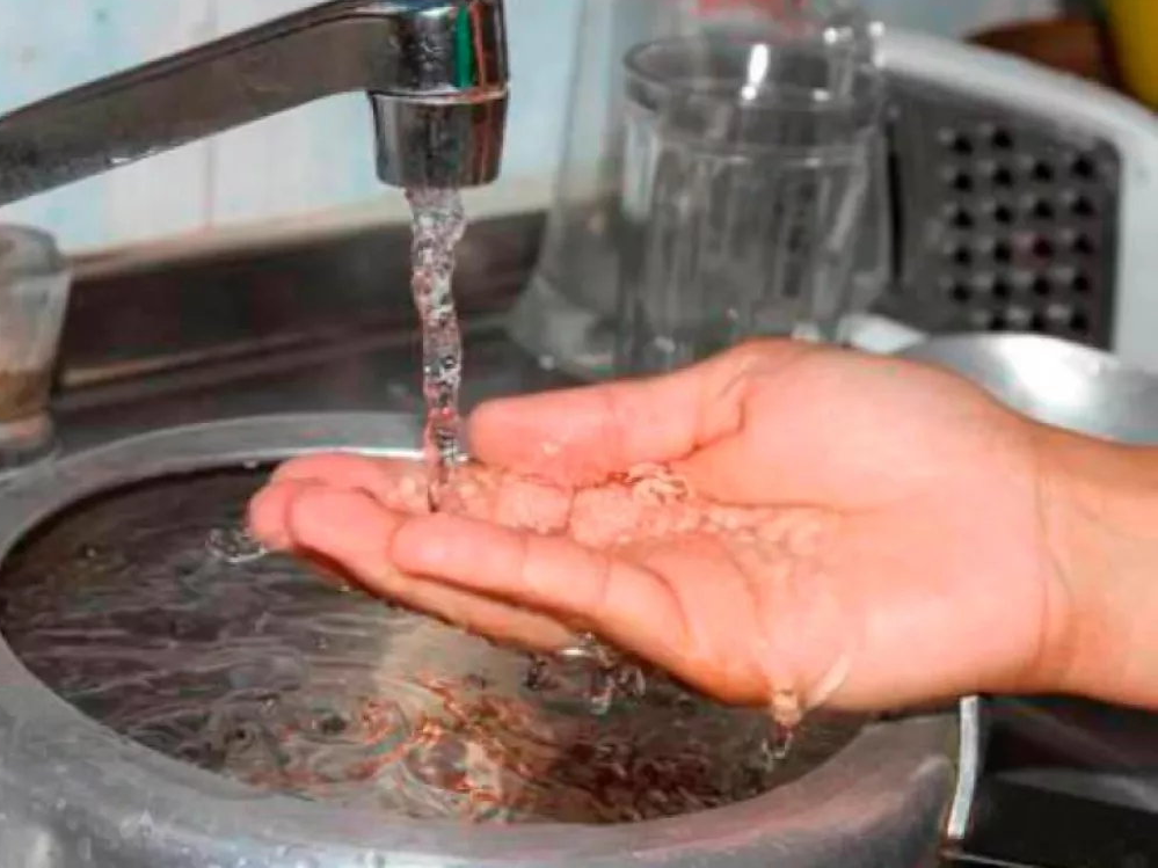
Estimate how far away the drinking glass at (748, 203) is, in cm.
82.7
